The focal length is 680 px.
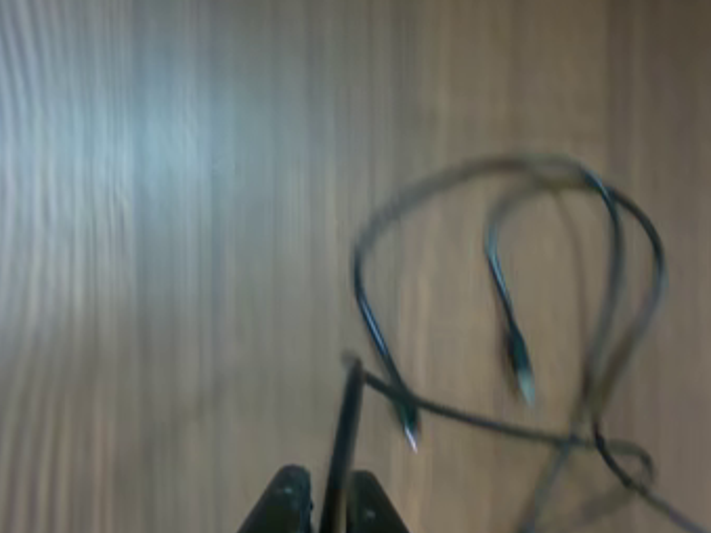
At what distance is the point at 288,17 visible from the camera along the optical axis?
286 millimetres

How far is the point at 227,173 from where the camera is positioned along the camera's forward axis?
27.8cm

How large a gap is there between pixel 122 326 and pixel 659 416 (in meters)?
0.269

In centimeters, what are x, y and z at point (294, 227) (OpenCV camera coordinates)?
(-2.6, -1.6, 28.8)

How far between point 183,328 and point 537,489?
186 mm

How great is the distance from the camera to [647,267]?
0.349 metres

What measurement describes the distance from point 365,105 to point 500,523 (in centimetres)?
20.4

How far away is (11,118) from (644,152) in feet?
0.959

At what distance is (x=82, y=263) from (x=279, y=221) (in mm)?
80

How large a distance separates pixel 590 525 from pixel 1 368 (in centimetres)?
28.1

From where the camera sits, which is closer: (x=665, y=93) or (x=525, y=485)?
(x=525, y=485)

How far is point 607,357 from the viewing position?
342 millimetres

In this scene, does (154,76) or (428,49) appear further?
(428,49)

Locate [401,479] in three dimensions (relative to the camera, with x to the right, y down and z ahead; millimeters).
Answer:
(20, 96, 306)

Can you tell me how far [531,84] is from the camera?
1.066 feet

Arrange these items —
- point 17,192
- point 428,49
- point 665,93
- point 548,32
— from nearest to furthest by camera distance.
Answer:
point 17,192, point 428,49, point 548,32, point 665,93

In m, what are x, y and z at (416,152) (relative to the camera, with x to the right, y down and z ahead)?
(0.027, -0.051, 0.306)

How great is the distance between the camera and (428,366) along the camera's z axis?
0.310m

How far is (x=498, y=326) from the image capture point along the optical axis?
1.053 ft

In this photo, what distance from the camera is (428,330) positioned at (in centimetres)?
31.0

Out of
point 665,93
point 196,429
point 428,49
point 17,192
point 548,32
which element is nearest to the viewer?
point 17,192

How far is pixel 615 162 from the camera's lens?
0.341 m
